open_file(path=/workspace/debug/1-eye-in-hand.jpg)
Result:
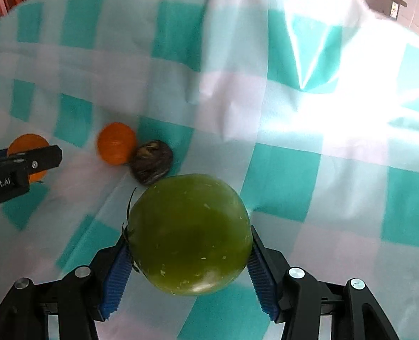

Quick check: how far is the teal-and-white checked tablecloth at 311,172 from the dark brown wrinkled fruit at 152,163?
12.9 cm
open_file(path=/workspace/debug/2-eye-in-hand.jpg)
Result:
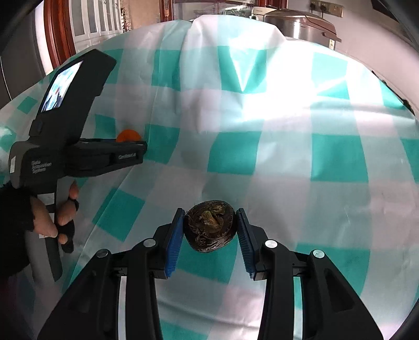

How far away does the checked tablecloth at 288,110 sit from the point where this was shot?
15.8 cm
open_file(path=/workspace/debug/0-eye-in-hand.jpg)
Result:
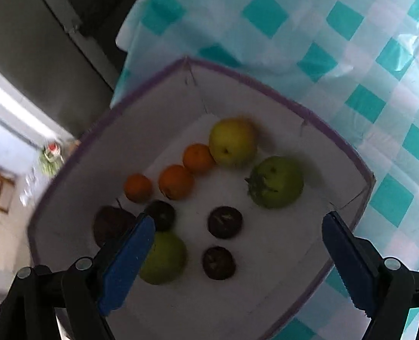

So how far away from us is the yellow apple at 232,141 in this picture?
26.4 cm
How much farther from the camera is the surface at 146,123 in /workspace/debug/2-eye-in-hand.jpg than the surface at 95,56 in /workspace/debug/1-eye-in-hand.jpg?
4.4 cm
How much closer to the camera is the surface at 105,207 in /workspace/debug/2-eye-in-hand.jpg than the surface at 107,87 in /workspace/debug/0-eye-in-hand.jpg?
44.1 cm
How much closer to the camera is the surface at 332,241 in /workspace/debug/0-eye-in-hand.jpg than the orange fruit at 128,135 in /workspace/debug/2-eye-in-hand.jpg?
10.3 cm
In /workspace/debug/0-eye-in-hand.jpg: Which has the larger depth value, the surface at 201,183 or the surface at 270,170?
The surface at 201,183
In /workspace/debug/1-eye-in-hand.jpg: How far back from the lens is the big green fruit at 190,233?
8.0 cm
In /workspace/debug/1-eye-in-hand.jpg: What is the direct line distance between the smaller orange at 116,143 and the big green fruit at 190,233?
13.2 cm
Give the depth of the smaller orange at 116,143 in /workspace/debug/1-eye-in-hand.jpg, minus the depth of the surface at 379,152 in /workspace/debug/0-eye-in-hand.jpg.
-9.2 cm
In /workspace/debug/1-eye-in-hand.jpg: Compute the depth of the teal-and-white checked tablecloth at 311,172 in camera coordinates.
15.5 cm
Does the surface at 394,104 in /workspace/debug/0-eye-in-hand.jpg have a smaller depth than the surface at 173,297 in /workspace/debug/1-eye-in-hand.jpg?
No
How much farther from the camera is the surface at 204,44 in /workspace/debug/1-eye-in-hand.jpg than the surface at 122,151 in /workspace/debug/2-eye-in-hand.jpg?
3.6 cm
